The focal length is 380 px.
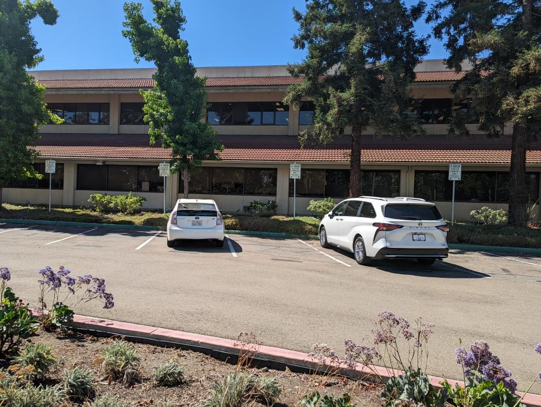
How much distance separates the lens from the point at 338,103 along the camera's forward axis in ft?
50.0

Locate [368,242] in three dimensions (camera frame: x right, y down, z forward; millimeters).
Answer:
(2395, 948, 9164)

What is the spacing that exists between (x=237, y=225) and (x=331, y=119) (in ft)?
19.3

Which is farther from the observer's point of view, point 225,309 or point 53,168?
point 53,168

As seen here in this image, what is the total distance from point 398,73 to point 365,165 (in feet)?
19.3

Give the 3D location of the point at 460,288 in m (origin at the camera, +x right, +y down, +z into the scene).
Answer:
(3.75, 1.68, 7.43)

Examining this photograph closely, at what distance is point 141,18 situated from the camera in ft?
57.6

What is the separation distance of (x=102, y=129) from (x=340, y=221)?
19.2m

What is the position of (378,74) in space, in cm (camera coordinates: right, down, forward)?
(465, -560, 1628)

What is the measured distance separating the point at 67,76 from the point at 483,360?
30.4m

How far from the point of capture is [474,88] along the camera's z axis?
48.1 ft

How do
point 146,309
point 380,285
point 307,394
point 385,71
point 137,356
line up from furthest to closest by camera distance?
point 385,71 > point 380,285 > point 146,309 > point 137,356 > point 307,394

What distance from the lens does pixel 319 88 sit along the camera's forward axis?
16688mm

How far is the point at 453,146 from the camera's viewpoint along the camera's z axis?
63.4 feet

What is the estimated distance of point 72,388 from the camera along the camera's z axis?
2.83m

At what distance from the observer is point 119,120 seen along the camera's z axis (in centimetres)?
2394

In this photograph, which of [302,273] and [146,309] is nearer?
[146,309]

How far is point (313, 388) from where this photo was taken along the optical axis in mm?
3168

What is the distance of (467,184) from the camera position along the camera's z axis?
65.5ft

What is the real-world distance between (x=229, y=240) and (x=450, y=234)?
8.23 metres

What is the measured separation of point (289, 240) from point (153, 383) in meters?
11.6

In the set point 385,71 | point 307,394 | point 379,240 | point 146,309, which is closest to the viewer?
point 307,394

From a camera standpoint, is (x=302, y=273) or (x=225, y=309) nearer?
(x=225, y=309)
